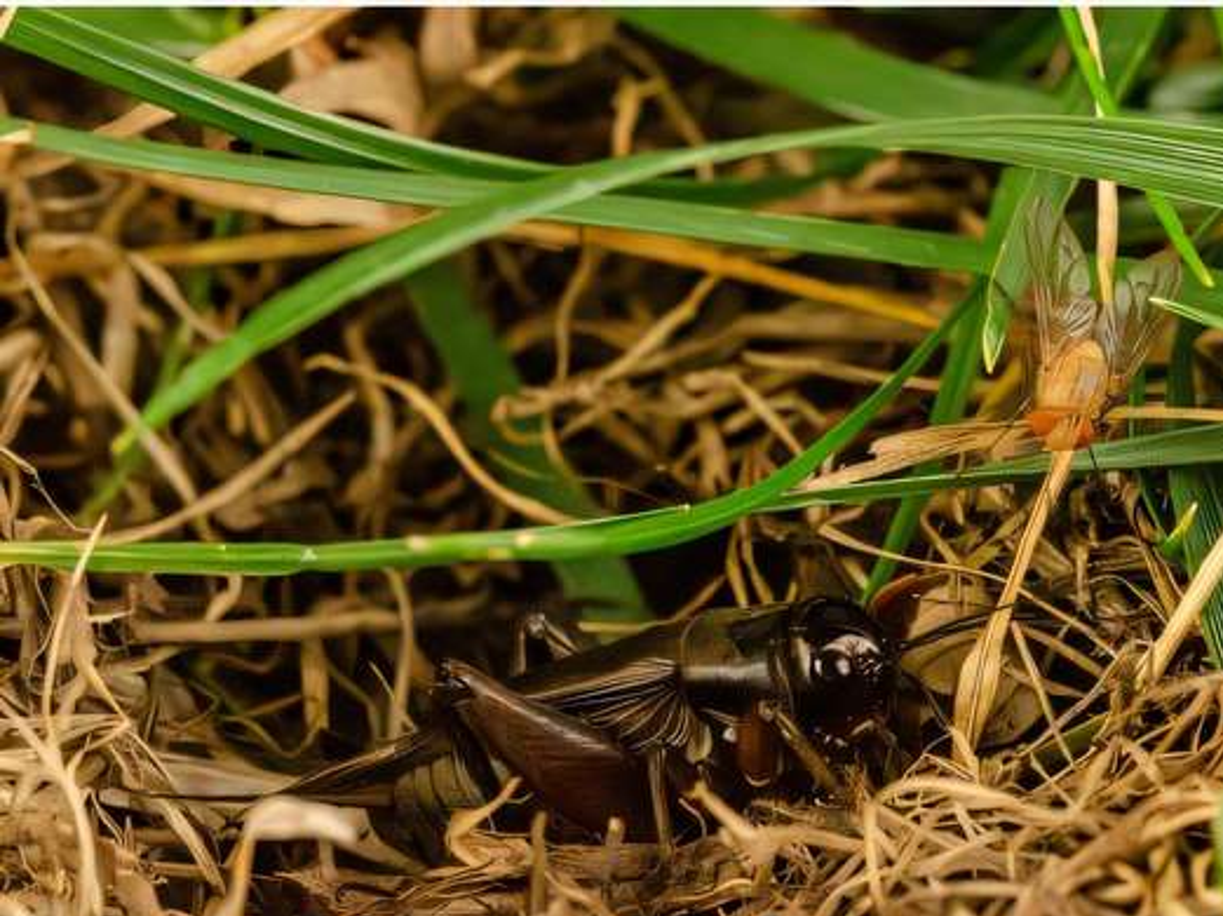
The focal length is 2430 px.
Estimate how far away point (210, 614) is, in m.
0.108
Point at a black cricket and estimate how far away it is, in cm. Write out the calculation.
Location: (642, 724)
Endpoints: (285, 790), (895, 668)
Span in pixels = √((895 - 285)² + (790 - 668)²) = 622 px
Real span ≈ 2.6 cm
Depth = focal length · real span / span in pixels = 2430 · 2.6 / 622 = 10.2 cm
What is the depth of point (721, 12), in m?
0.121
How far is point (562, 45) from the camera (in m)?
0.126
